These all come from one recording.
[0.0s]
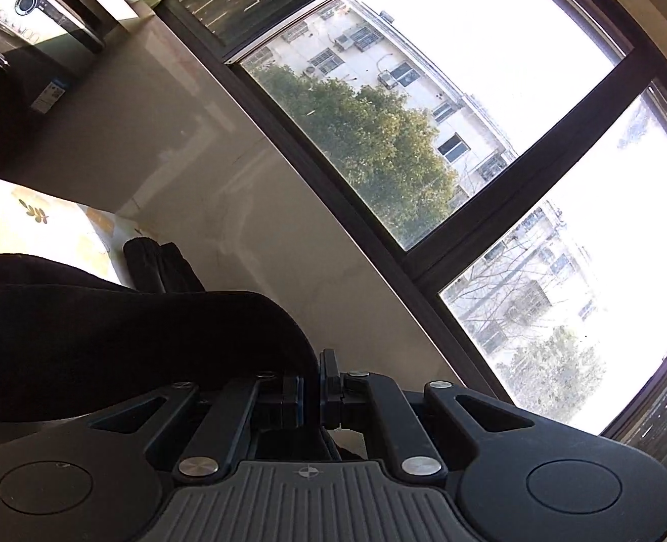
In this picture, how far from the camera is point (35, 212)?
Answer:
Somewhere near 12.4 in.
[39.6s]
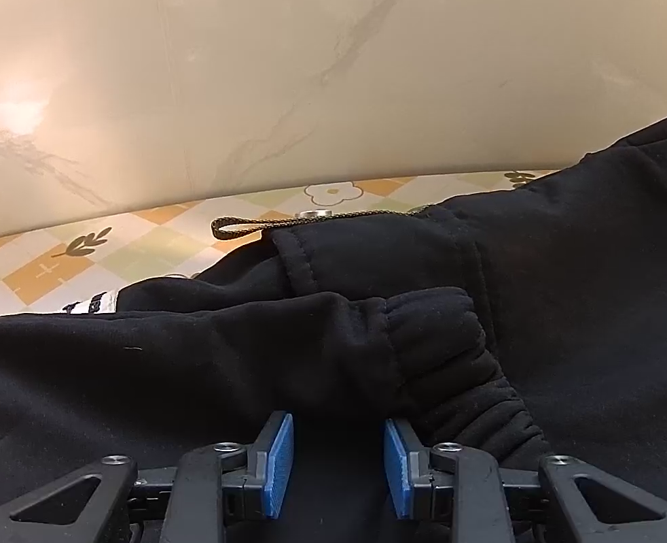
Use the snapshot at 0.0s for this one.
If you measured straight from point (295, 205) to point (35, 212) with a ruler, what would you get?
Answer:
About 17.6 in, straight-line.
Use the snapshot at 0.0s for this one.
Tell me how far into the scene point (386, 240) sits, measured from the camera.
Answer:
Estimated at 31.0 in.
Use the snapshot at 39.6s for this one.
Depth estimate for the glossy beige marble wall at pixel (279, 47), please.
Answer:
It's roughly 13.4 in from the lens.
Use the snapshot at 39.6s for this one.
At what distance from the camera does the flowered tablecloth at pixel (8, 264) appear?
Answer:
14.0 in or so.
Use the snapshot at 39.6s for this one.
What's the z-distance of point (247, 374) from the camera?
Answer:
5.5 in from the camera.
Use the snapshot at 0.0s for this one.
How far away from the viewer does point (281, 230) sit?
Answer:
That's 26.7 in.
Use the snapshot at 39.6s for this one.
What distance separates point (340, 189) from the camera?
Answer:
Close to 15.1 in.
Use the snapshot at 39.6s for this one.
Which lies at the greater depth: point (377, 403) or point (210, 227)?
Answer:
Point (210, 227) is the farther one.
